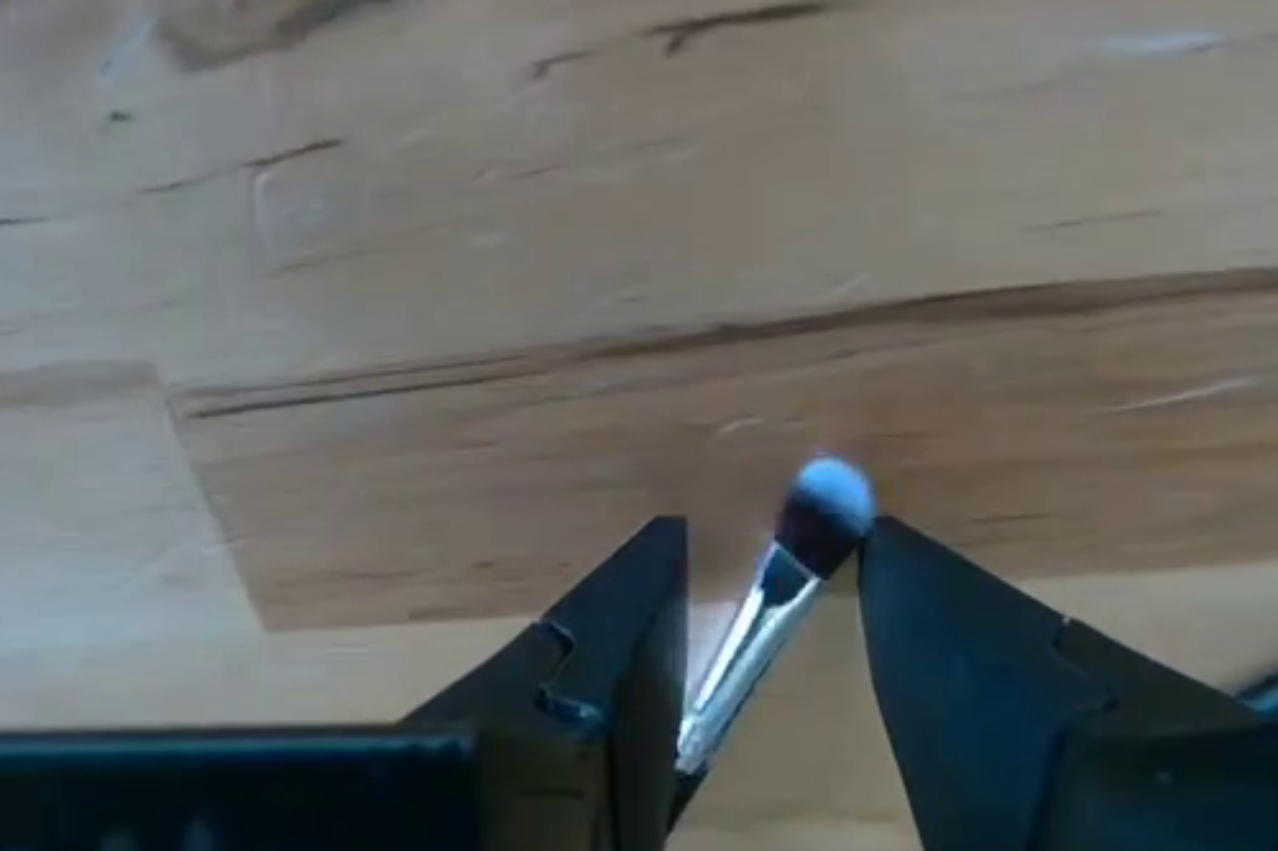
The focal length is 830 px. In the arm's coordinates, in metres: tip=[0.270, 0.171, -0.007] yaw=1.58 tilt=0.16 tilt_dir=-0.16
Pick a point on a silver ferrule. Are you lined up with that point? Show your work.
Silver ferrule: pixel (785, 583)
Going straight down, the gripper lands at: (785, 547)
Gap right in the image ~ 0.001 m
Gap up in the image ~ -0.006 m
Image right, in the arm's axes = (cos(yaw), sin(yaw)) = (cos(1.58), sin(1.58)) = (-0.009, 1.000)
Image up, in the arm's axes = (-sin(yaw), cos(yaw)) = (-1.000, -0.009)
Move = gap right * image right + gap up * image up = 0.001 * (-0.009, 1.000) + (-0.006) * (-1.000, -0.009) = (0.006, 0.001) m
New position = tip + move = (0.270, 0.171) + (0.006, 0.001) = (0.276, 0.172) m
Distance to move = sqrt(0.006**2 + 0.001**2) = 0.006 m
Lined up (within 0.02 m)? 0.006 < 0.02, so yes
